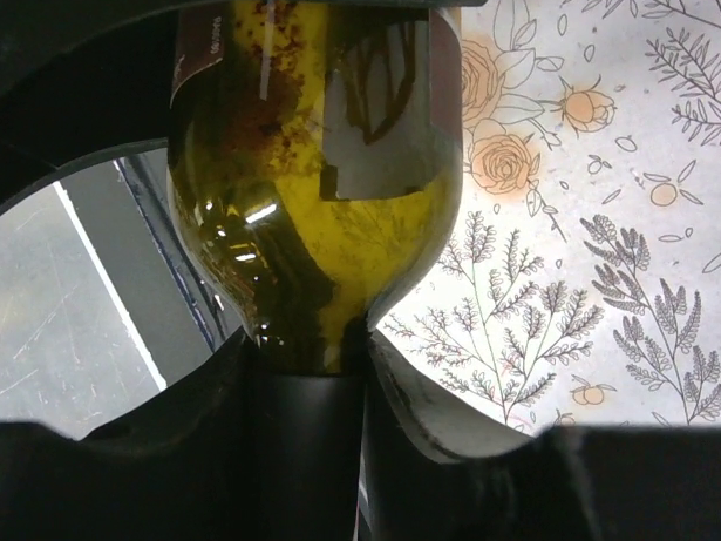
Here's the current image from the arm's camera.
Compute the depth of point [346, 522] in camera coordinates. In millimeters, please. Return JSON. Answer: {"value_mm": 118}
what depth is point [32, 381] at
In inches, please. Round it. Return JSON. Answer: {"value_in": 17}
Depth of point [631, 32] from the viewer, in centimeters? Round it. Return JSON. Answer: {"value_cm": 20}
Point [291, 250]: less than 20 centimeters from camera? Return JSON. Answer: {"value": true}
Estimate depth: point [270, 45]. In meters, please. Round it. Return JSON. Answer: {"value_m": 0.10}
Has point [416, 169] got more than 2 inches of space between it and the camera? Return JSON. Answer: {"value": true}
